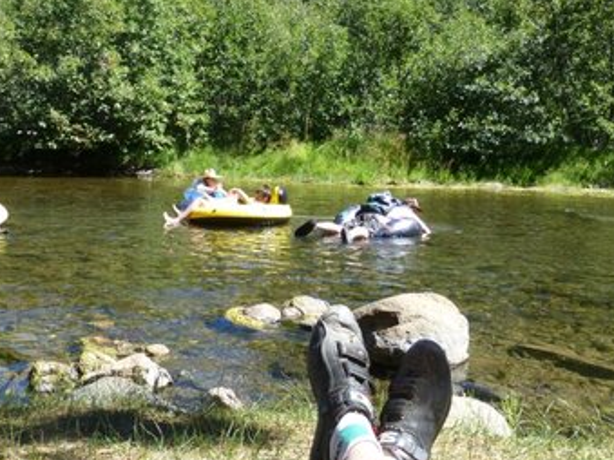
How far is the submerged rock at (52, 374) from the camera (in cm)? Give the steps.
Opposite edges: (27, 375), (78, 378)
Actual size ~ 41.5 cm
Size in pixels = sqrt((78 - 27)**2 + (378 - 375)**2) = 51 px
Focal length ~ 850 px
Depth = focal length * actual size / size in pixels = 850 * 41.5 / 51 = 691.7 cm
